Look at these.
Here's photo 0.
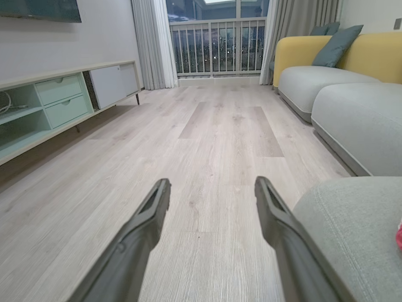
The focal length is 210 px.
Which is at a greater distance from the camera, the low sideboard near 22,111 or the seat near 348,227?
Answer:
the low sideboard
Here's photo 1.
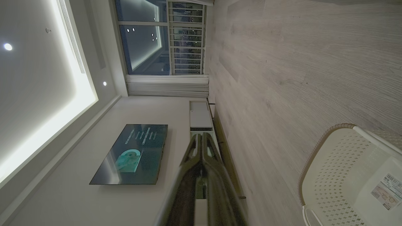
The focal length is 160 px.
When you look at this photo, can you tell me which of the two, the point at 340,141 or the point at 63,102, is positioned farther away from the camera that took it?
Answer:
the point at 63,102
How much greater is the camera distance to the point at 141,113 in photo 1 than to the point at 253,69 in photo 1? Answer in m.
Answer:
1.97 metres
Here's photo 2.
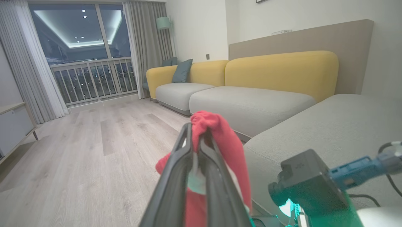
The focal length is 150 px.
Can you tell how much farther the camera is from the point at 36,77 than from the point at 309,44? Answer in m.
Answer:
1.00 metres
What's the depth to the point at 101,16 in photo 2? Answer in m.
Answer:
3.35 metres
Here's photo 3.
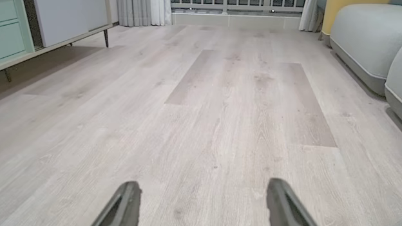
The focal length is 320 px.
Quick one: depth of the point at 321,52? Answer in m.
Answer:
2.66 metres
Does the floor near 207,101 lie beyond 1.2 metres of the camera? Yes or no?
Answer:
yes
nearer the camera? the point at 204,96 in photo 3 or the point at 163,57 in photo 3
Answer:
the point at 204,96 in photo 3
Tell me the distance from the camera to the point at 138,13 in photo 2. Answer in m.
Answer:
3.49 metres
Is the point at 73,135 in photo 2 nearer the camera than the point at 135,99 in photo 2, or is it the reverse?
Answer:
the point at 73,135 in photo 2
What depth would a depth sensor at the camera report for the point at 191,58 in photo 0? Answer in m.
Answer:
3.91 metres
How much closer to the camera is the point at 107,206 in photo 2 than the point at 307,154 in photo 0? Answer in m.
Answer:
0.45 metres
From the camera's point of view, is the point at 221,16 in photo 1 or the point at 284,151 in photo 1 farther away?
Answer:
the point at 221,16 in photo 1
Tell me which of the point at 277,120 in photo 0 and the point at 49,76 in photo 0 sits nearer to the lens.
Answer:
the point at 49,76 in photo 0
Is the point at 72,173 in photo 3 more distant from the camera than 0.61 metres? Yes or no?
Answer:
yes
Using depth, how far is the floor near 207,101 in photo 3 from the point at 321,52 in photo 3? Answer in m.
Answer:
1.46 metres
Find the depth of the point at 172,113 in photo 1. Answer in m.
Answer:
3.27 metres
